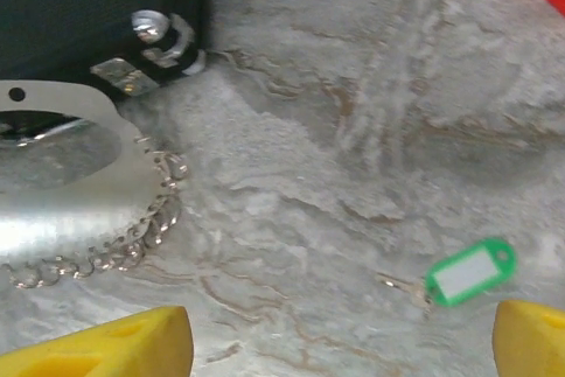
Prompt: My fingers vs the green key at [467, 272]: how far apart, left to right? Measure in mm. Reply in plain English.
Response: The lateral move that lines the hand up with the green key at [467, 272] is 66 millimetres to the right.

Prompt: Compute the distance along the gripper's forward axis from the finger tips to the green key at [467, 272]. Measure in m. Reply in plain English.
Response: The along-axis distance from the fingertips to the green key at [467, 272] works out to 0.117 metres.

